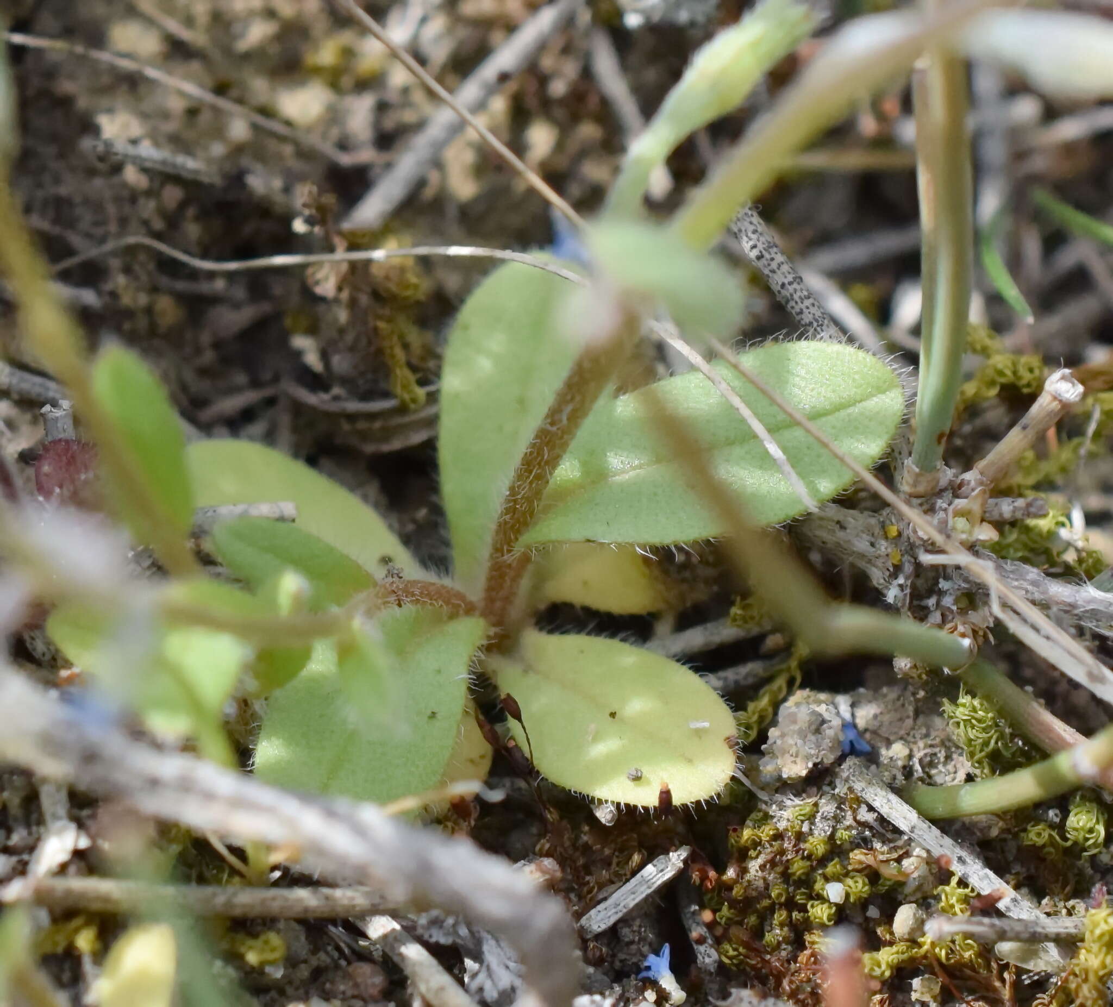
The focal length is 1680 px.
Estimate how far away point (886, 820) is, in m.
0.07
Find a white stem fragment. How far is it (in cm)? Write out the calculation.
Pixel: (940, 846)
Edges: (845, 765), (1065, 957)
Size in the image = √((1065 - 845)² + (957 - 765)²) = 292 px
Actual size ≈ 1.3 cm
Depth = focal length × actual size / size in the image = 1680 × 1.3 / 292 = 7.5 cm
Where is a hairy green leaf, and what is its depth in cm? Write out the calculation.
Pixel: (659, 488)
Edges: (522, 542), (899, 385)
Size in the image = √((899 - 522)² + (542 - 385)²) = 408 px
Actual size ≈ 1.9 cm
Depth = focal length × actual size / size in the image = 1680 × 1.9 / 408 = 7.8 cm
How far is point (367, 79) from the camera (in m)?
0.10
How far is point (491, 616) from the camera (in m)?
0.08
